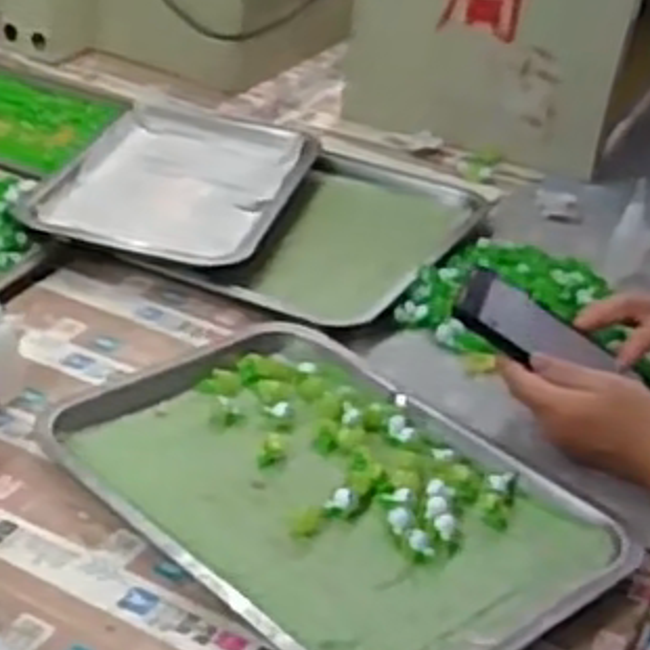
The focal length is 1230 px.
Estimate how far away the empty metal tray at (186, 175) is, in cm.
116.1
